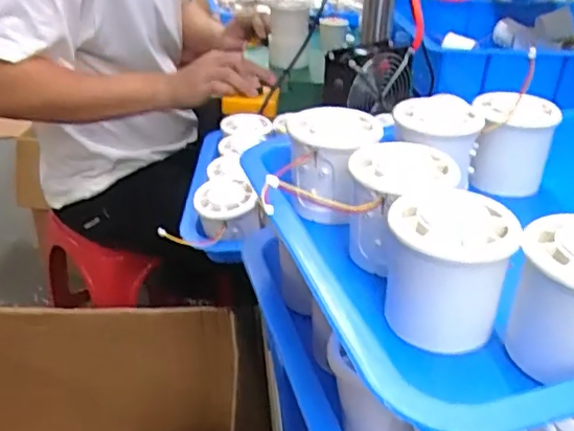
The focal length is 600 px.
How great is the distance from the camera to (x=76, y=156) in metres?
1.018

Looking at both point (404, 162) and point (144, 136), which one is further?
point (144, 136)

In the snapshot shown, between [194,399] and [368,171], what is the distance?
839 mm

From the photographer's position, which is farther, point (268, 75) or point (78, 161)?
point (78, 161)

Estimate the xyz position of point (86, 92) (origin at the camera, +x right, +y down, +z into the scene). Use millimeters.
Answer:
(-265, -163, 806)

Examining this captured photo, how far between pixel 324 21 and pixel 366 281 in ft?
3.207

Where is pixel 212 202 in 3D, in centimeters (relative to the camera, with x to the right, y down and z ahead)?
(-6.5, -1.1, 52.5)

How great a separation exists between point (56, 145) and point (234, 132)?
0.473 m

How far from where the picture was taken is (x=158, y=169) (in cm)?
106.4

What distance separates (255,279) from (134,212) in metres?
0.688

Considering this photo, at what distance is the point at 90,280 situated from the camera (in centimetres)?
121.4

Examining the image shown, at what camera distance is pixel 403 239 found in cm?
25.4

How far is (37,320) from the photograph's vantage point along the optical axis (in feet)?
3.164

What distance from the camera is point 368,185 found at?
0.981 ft

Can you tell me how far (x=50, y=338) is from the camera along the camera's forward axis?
0.984 m

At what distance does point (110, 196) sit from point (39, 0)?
1.144 feet

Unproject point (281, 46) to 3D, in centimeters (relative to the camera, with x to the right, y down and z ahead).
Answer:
(-0.7, -25.1, 89.0)

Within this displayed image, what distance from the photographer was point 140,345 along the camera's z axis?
99.5cm

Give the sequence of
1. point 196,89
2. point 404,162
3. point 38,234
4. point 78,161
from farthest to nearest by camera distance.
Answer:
1. point 38,234
2. point 78,161
3. point 196,89
4. point 404,162

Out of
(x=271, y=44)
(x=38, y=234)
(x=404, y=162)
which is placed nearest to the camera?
(x=404, y=162)

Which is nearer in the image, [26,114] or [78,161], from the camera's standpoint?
[26,114]

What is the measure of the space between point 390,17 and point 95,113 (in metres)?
0.453

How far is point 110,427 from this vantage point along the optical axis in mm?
1083
